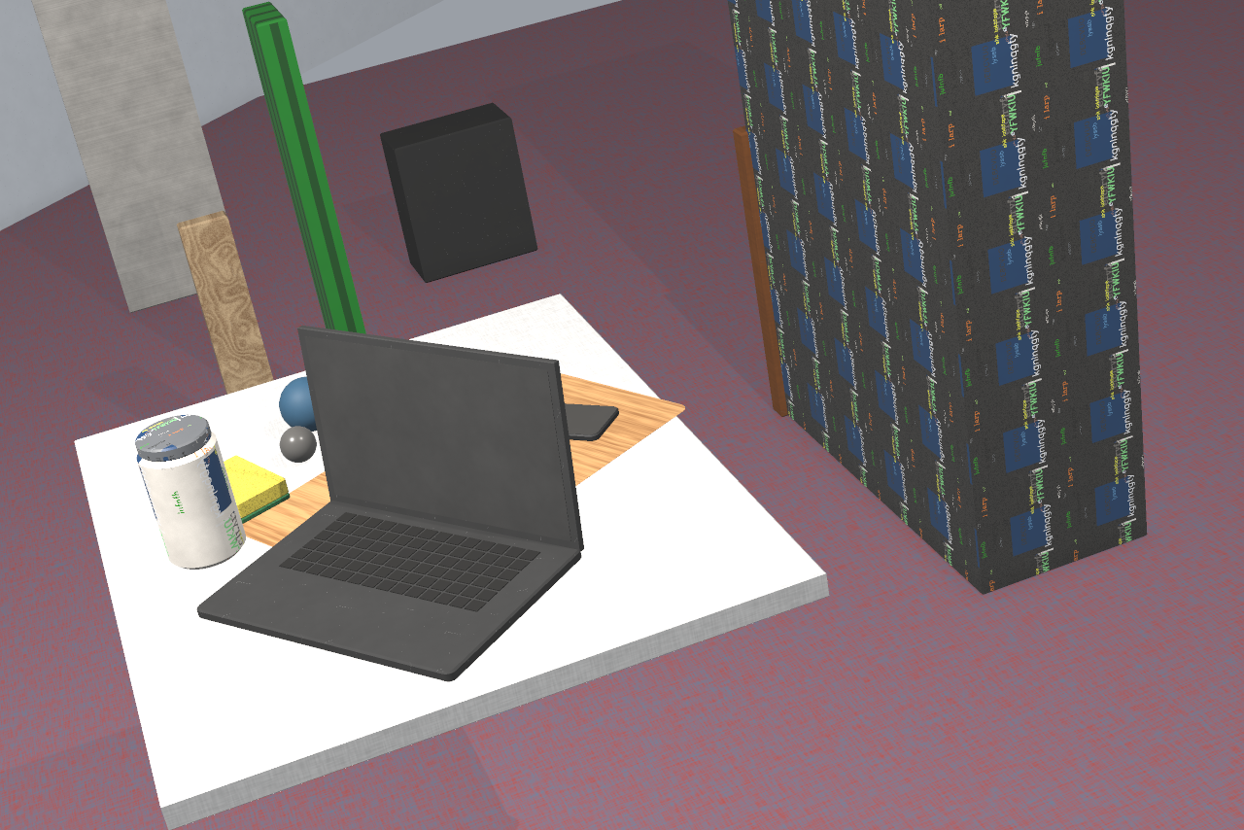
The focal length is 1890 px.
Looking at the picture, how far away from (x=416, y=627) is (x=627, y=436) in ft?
1.333

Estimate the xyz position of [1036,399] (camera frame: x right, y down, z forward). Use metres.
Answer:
(0.663, -0.024, 3.026)

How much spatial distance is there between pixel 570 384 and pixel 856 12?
961 millimetres

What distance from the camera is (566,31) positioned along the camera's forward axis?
6524 mm

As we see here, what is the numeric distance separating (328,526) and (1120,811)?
49.15 inches

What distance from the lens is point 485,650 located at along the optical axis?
5.921 ft

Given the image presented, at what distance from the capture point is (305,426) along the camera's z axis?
225.8cm

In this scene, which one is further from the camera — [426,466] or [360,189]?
[360,189]

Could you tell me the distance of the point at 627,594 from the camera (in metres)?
1.855

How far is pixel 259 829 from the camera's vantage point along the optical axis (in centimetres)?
291.9

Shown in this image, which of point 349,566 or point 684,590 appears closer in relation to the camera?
point 684,590

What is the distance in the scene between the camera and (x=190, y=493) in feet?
6.525

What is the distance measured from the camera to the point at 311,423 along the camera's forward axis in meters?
2.256

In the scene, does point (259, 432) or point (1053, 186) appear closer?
point (259, 432)

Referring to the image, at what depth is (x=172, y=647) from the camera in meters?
1.907

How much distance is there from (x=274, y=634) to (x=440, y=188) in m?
2.876

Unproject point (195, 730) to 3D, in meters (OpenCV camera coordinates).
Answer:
(-0.399, 0.295, 1.772)

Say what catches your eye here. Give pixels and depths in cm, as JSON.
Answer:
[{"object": "ball", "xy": [297, 444], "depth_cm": 219.3}]
